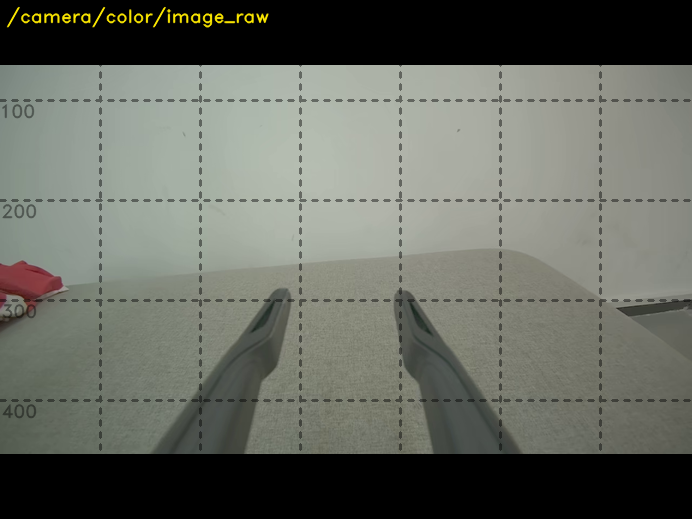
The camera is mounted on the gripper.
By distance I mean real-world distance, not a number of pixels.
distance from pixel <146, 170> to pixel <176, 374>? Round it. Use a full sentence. The actual distance between pixel <146, 170> and pixel <176, 374> is close to 52 cm.
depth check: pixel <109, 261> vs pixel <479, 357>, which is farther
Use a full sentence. Of the two, pixel <109, 261> and pixel <479, 357>, the farther is pixel <109, 261>.
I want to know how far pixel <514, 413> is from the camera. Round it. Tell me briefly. The camera sees pixel <514, 413> at a depth of 20 cm.
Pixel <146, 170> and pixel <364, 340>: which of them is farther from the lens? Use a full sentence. Seen from the camera, of pixel <146, 170> and pixel <364, 340> the further one is pixel <146, 170>.
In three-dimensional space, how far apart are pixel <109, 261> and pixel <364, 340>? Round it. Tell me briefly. The distance of pixel <109, 261> from pixel <364, 340> is about 74 cm.
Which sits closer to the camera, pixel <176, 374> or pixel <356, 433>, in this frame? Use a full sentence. Between pixel <176, 374> and pixel <356, 433>, the one closer to the camera is pixel <356, 433>.
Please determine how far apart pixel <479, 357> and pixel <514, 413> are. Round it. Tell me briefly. Straight-line distance, pixel <479, 357> to pixel <514, 413>: 5 cm.
